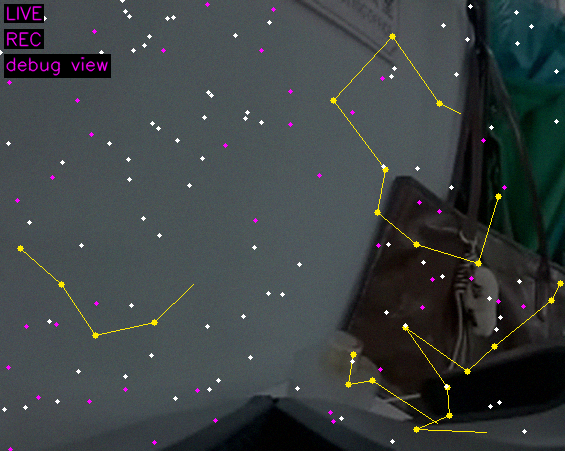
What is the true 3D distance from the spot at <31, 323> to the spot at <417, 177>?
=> 43.5 centimeters.
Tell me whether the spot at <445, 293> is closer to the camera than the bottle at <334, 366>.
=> No.
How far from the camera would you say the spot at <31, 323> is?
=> 16.2 centimeters.
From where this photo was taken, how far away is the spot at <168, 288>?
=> 22.2 centimeters.
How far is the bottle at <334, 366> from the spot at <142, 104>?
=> 21.7 centimeters.
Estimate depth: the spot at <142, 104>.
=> 19.2 centimeters.
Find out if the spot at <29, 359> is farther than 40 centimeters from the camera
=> No.
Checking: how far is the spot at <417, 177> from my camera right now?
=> 41.3 centimeters.
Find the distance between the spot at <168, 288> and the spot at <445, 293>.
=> 29.6 centimeters.
